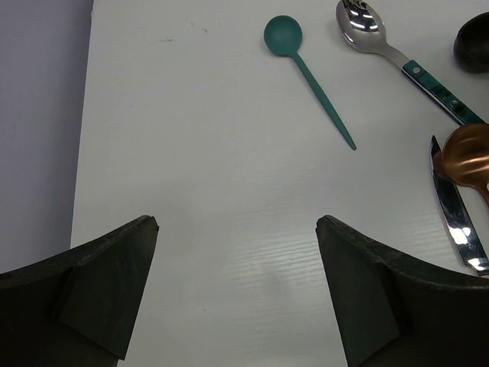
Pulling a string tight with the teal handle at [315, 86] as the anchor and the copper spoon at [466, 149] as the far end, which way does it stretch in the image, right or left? right
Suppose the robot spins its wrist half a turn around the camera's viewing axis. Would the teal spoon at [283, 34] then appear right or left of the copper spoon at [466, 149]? right
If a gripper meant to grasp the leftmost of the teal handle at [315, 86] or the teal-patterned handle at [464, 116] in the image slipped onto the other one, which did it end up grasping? the teal-patterned handle
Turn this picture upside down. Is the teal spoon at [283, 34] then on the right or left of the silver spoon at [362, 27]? right
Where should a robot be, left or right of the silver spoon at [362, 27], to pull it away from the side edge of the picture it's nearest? left
